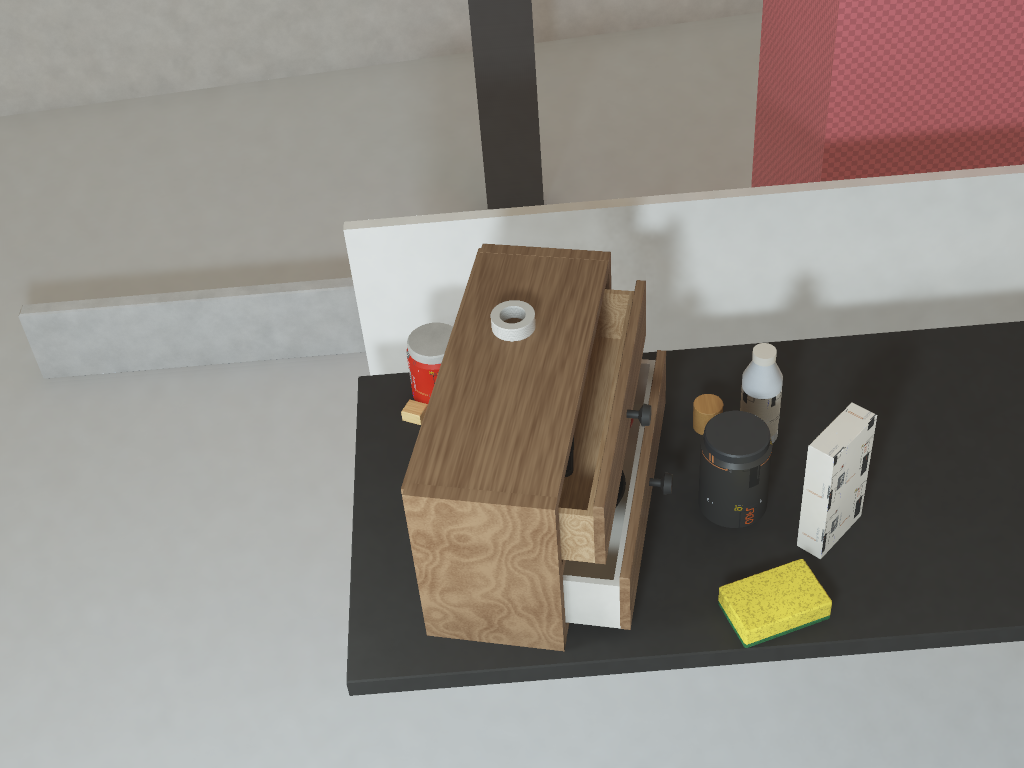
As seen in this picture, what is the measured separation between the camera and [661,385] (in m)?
1.822

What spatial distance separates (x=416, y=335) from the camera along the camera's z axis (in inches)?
75.85

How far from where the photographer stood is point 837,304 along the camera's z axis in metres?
2.235

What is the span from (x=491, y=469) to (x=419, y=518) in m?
0.095

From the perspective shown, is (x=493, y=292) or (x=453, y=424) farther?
(x=493, y=292)

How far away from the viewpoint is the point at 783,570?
1.685 meters

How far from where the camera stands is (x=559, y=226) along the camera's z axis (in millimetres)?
2099

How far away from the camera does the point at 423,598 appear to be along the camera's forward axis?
64.51 inches

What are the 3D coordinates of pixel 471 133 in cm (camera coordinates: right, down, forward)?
(-11.7, -72.5, 407.5)

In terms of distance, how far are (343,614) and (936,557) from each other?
4.729ft

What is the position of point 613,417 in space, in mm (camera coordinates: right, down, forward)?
(116, 38, 1607)

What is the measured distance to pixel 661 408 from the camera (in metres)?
1.855

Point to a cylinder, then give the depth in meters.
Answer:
(705, 410), 1.873 meters

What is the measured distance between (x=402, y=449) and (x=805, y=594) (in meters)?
0.580

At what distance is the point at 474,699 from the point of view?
8.811 feet

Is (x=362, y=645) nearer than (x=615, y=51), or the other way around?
(x=362, y=645)

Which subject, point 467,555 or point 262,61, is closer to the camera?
point 467,555

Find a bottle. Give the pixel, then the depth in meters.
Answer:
[763, 387], 1.802 meters

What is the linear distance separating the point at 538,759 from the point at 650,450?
1.055 metres
